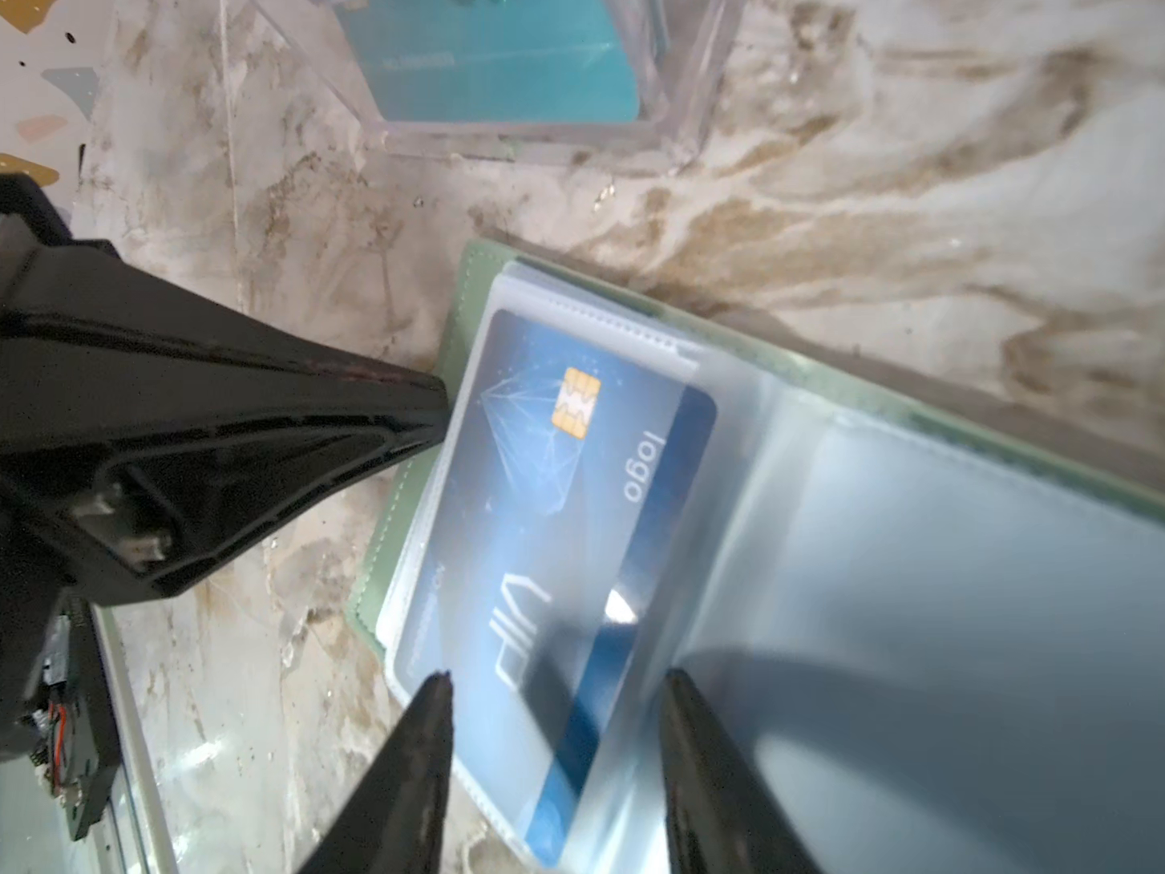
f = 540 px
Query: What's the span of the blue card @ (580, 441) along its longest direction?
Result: Approximately 3.3in.
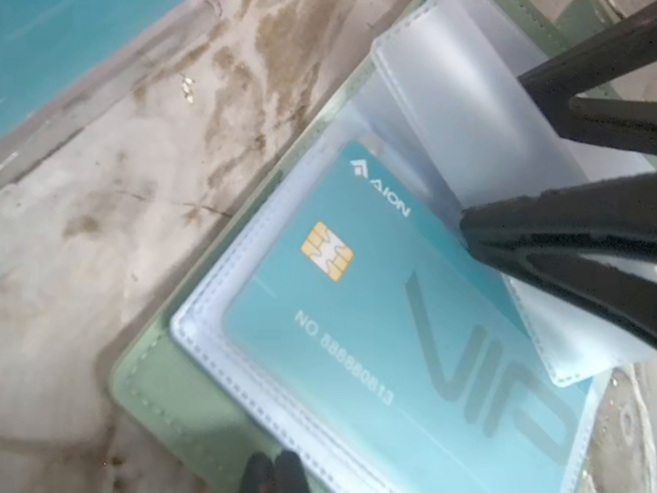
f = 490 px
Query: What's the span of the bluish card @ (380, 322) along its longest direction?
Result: Approximately 3.5in.
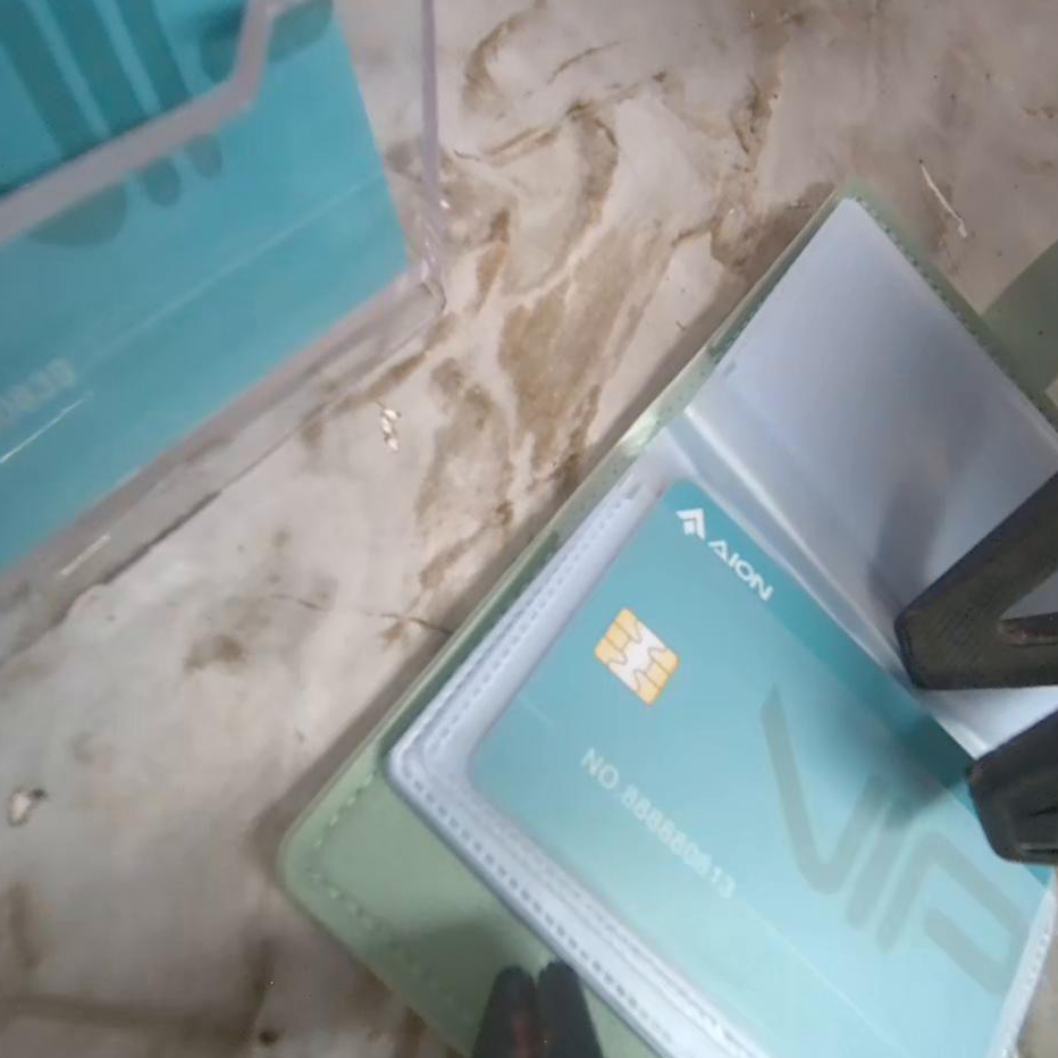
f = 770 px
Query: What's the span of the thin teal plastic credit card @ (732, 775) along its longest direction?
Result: Approximately 3.5in.
